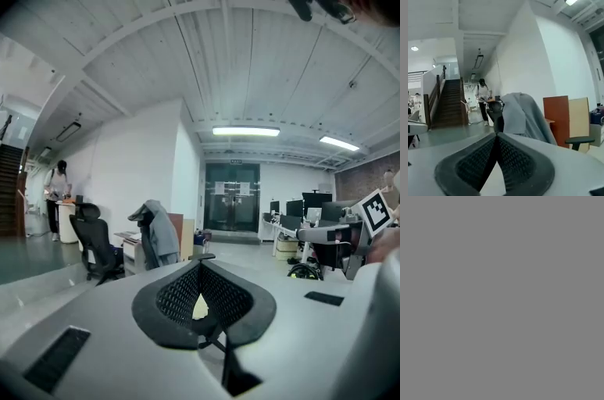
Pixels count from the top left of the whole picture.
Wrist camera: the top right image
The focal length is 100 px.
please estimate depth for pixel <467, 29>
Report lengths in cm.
180.3 cm.
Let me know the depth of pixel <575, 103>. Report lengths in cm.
126.3 cm.
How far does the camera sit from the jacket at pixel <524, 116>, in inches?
22.7 in.
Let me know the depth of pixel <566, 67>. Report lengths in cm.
149.1 cm.
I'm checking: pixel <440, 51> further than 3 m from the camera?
Yes.
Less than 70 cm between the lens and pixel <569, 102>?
No.
